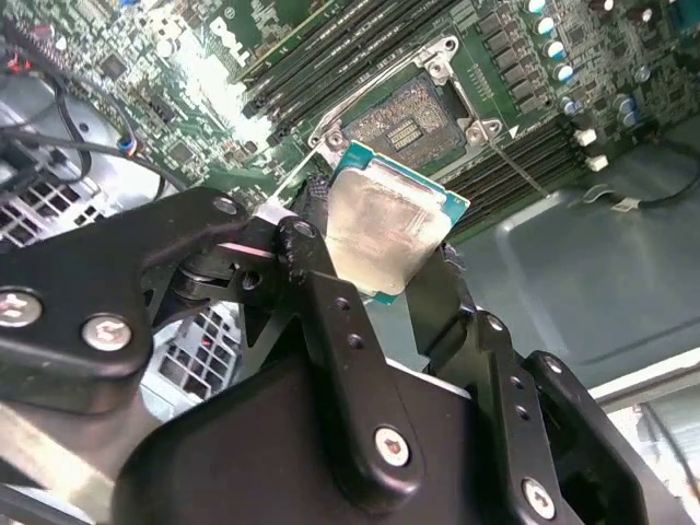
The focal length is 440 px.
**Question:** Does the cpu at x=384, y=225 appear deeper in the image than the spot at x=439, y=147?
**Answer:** No

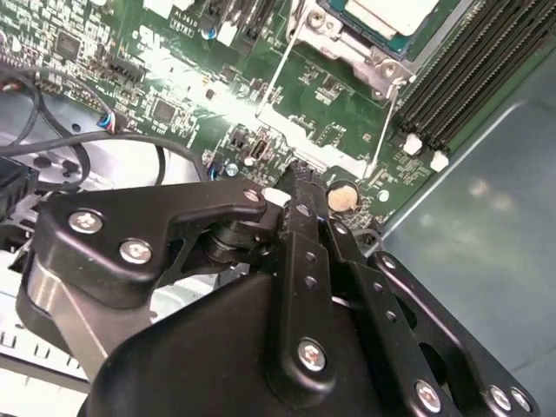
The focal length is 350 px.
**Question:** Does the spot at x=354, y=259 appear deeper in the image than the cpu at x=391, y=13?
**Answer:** No

